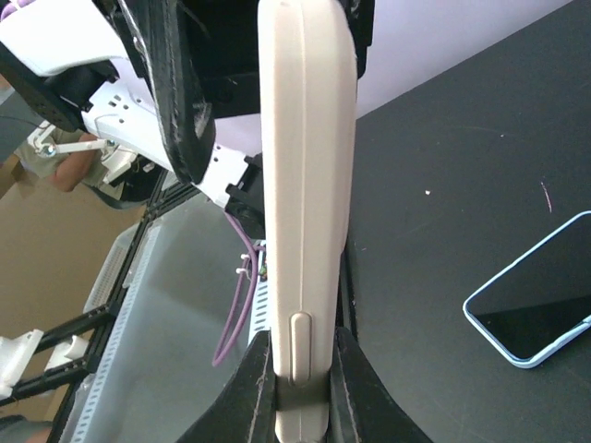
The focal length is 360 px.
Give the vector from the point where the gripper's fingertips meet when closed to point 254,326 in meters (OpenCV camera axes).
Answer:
(-0.055, 0.112, 0.410)

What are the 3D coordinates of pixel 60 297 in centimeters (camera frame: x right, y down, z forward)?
(-106.1, 34.4, 164.1)

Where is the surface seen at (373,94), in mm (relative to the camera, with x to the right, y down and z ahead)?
(160, -251, 706)

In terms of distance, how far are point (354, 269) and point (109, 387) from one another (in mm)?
486

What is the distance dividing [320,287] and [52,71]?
16.49 inches

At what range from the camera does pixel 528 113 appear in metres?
0.443

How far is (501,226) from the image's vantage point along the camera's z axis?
378 mm

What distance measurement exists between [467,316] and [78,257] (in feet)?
6.109

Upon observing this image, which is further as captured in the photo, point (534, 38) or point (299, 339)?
point (534, 38)

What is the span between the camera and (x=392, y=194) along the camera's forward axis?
50.1 centimetres

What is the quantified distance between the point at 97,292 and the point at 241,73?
1.275 meters

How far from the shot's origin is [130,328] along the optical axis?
0.702 m

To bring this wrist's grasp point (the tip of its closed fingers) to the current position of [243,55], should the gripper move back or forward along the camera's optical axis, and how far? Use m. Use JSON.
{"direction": "forward", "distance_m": 0.053}

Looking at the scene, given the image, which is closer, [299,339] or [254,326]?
[299,339]

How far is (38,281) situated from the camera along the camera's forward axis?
5.212 feet

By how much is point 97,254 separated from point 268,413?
2022 mm

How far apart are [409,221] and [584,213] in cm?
17.6

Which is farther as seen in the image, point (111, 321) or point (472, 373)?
point (111, 321)

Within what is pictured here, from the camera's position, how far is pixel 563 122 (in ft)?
1.338

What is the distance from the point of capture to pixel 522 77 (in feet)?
1.595

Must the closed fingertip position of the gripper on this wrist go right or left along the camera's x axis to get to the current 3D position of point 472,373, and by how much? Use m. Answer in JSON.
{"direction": "right", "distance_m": 0.156}

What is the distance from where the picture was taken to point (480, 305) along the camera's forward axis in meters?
0.333

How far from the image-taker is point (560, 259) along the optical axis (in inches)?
12.44

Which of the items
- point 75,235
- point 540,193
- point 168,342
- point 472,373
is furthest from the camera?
point 75,235

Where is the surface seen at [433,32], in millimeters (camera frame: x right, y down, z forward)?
(245, -329, 620)

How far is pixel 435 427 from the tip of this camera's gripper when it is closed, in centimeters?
28.1

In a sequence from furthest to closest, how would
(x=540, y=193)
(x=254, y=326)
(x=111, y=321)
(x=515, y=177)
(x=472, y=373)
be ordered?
(x=111, y=321)
(x=254, y=326)
(x=515, y=177)
(x=540, y=193)
(x=472, y=373)
